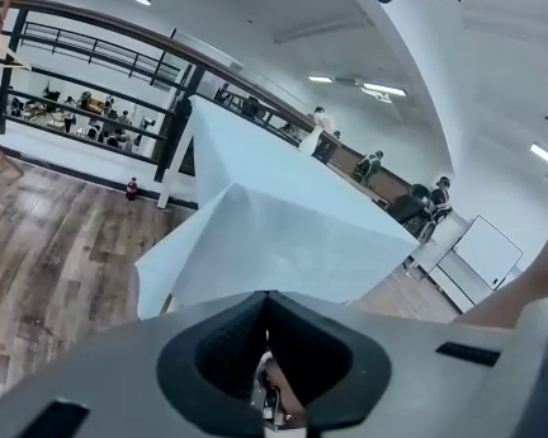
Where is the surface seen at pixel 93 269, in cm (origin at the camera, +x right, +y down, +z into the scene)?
(-76.3, 23.9, 61.9)

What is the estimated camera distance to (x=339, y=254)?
0.440 m

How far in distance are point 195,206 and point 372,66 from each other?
511.7cm

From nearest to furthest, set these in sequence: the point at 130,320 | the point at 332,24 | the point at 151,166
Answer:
the point at 130,320 < the point at 151,166 < the point at 332,24

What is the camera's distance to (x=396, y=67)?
118.16 inches

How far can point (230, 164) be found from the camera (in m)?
0.252

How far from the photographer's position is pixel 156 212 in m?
1.109

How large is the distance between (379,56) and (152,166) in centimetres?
479.8

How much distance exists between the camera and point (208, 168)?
0.941 ft

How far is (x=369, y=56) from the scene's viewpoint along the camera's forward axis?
318.8 cm

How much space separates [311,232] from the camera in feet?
1.090

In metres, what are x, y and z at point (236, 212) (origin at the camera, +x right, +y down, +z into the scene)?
(-0.046, -0.007, 0.233)

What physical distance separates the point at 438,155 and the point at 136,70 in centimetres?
540.7

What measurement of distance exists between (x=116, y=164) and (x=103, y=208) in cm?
40.3

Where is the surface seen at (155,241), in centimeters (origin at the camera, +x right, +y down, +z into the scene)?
(-64.4, 13.7, 94.1)

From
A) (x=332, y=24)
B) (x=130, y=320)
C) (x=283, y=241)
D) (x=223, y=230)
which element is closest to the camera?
(x=223, y=230)

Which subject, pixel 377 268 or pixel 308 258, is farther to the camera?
pixel 377 268

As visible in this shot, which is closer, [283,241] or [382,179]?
[283,241]

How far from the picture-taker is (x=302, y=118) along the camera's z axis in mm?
1333

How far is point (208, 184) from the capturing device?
27.1 centimetres

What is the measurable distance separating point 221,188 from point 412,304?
116.18 inches

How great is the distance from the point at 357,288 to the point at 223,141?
71.8 centimetres

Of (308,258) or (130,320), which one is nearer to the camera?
(308,258)
